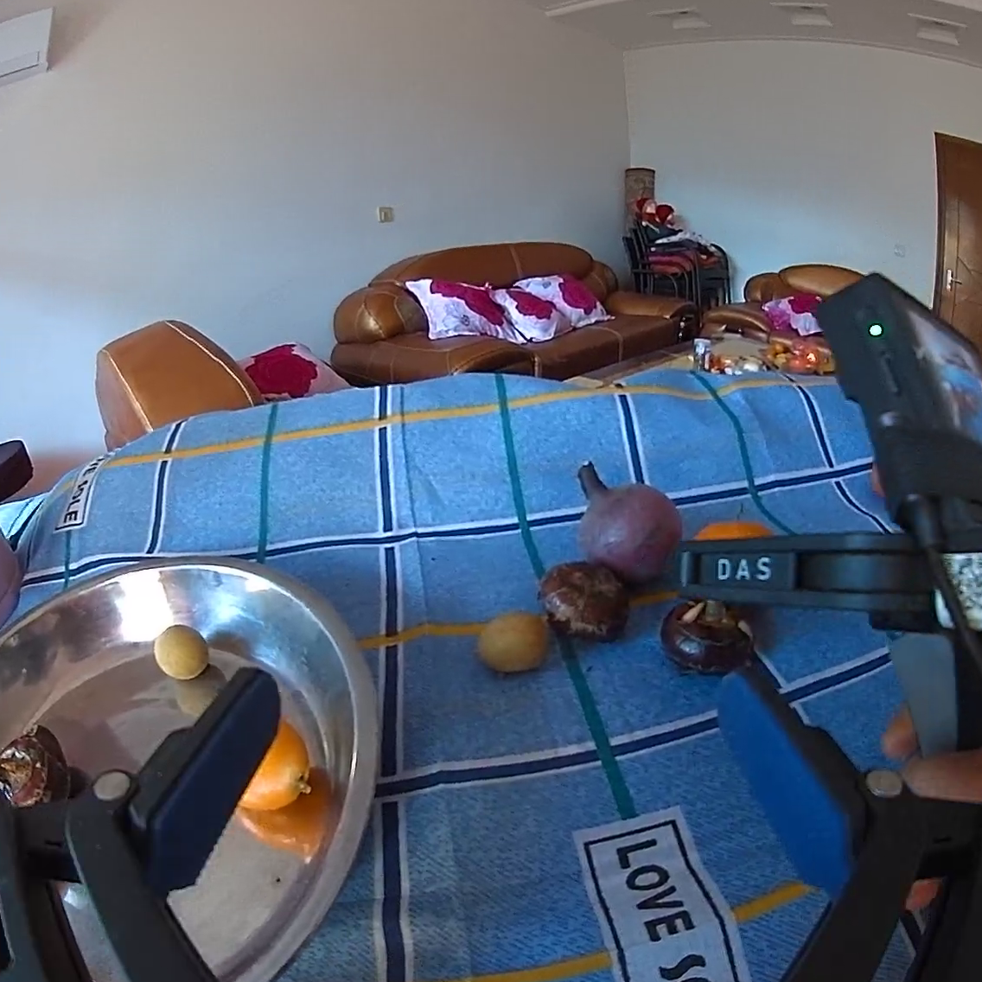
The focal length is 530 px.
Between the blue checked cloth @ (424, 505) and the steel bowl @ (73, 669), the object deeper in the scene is the blue checked cloth.
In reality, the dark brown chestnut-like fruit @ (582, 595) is 3.9 cm wide.
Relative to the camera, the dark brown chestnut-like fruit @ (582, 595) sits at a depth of 22.0 cm.
